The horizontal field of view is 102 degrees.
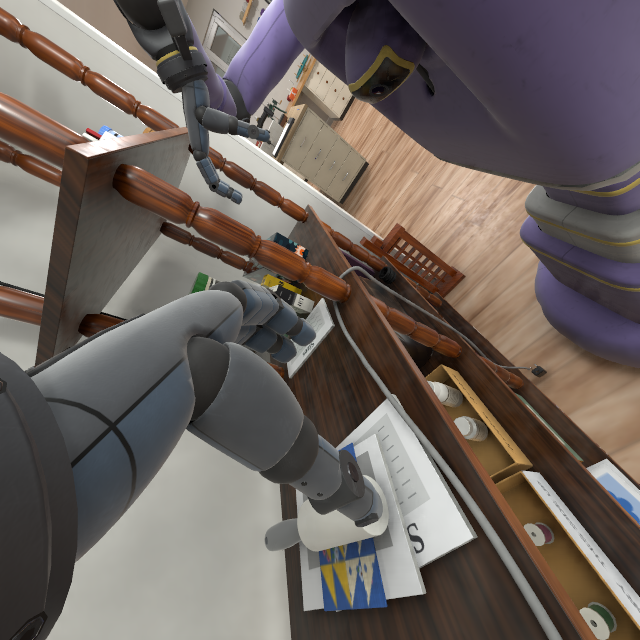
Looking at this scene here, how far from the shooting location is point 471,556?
0.707 ft

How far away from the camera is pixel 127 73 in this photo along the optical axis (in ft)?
2.513

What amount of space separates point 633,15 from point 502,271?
1192mm

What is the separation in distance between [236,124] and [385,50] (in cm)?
21.3

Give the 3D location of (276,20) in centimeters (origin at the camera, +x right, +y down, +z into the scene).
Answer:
(-7.9, -54.6, 46.6)

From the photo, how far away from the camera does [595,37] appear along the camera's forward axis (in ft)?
0.659

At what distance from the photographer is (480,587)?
20.4 cm

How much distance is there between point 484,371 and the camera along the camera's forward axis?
634 millimetres

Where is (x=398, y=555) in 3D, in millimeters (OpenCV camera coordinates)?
(77, 230, 249)

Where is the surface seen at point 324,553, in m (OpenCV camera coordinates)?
(0.006, 0.292, 0.319)

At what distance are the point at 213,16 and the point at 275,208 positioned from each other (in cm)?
481.6

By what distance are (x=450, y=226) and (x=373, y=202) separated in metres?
1.057

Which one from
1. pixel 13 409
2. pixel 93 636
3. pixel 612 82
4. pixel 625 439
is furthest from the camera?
pixel 625 439

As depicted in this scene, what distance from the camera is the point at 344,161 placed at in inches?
105.17

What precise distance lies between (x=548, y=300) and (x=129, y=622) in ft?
4.003

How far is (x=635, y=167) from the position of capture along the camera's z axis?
28.8 centimetres

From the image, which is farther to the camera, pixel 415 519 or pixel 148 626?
pixel 148 626

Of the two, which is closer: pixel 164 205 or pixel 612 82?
pixel 612 82

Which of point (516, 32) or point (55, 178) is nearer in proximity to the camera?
point (516, 32)

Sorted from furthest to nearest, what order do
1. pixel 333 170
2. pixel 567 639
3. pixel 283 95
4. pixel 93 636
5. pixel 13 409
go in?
1. pixel 283 95
2. pixel 333 170
3. pixel 93 636
4. pixel 567 639
5. pixel 13 409

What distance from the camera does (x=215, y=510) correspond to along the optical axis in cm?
44.1

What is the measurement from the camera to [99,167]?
0.270 m

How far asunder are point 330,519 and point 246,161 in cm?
110.1
